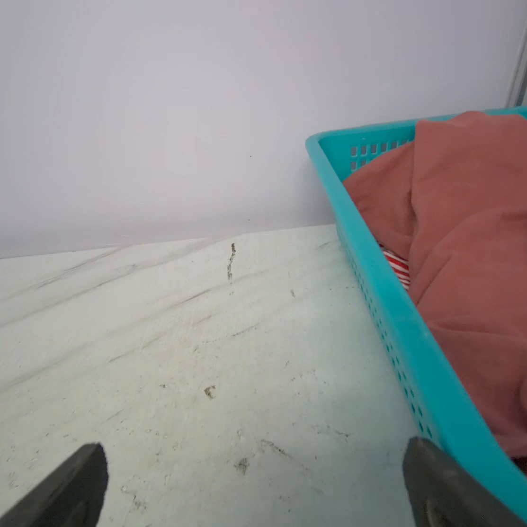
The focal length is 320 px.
Operator question: how far should I jog the arm left/right and up/down to center on the teal basket @ <384, 276>, in inches?
=> right: 2.3 / up: 1.0
lateral delta fingertips to the crumpled rust-red cloth @ <516, 276>
Give it in inches.
=> right: 6.8
how far do the fingers have to go forward to get to the crumpled rust-red cloth @ <516, 276>
Give it in inches. Digits only.
=> 4.7
